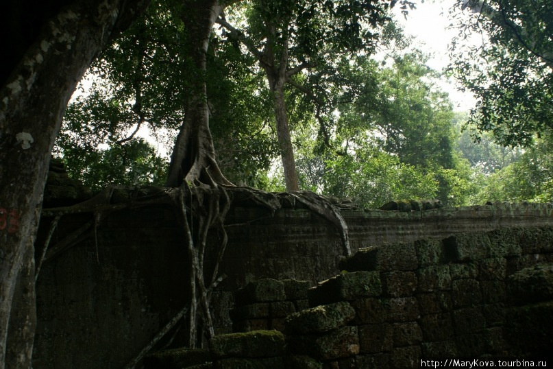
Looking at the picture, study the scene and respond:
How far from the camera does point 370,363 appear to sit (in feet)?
11.6

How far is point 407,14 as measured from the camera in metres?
6.45

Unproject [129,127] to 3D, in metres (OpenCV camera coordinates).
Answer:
(-3.11, -1.21, 10.05)

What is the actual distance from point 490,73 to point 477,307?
9725mm

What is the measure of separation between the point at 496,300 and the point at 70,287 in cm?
446

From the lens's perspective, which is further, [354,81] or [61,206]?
[354,81]

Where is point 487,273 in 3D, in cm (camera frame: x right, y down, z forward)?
(177, 74, 399)

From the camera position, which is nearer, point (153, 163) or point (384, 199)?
point (153, 163)

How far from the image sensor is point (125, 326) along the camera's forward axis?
561 centimetres

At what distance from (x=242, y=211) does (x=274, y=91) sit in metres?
7.14

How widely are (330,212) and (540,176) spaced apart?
1336 cm

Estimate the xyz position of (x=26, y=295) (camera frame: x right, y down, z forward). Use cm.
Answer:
(-213, 94, 405)

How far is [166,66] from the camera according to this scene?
7363 mm

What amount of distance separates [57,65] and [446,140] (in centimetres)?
2369

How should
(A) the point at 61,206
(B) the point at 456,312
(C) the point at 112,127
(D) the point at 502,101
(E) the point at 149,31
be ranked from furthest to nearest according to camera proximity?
(D) the point at 502,101, (C) the point at 112,127, (E) the point at 149,31, (A) the point at 61,206, (B) the point at 456,312

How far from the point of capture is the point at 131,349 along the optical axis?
5574 mm

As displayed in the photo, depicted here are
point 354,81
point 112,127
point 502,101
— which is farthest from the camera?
point 354,81

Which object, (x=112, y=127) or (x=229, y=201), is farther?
(x=112, y=127)

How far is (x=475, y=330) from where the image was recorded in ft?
12.4

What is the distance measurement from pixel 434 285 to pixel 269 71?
1064 cm

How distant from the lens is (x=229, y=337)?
140 inches

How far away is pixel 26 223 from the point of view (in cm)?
325

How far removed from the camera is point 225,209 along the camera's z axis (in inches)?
245
